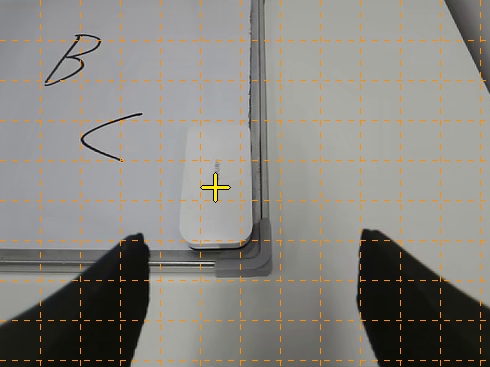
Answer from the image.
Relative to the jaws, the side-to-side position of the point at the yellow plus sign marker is 1.1 inches to the left.
